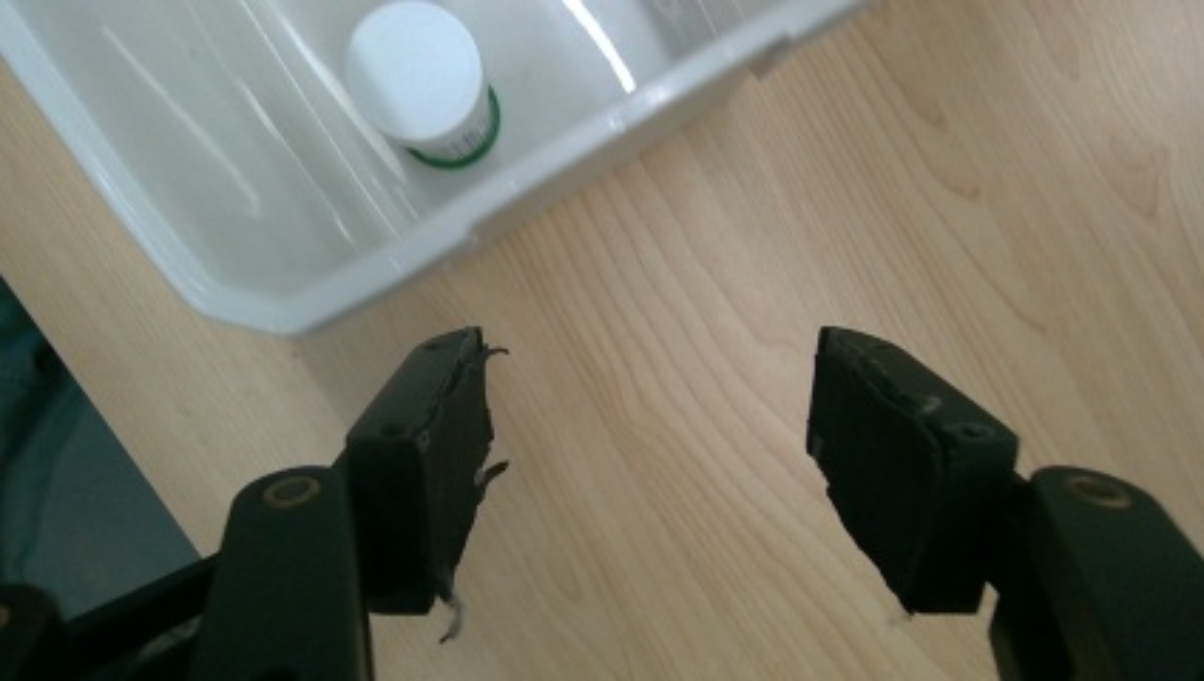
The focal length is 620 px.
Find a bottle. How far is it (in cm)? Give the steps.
Position in the image: (424, 75)
Edge pixels: (359, 107), (480, 66)
Span in the image = √((480 − 359)² + (107 − 66)²) = 128 px
Physical span ≈ 3.5 cm
Distance from the camera = focal length × physical span / span in the image = 620 × 3.5 / 128 = 17.0 cm
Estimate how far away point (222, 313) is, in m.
0.118
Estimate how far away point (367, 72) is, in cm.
16.5
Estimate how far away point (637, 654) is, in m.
0.264
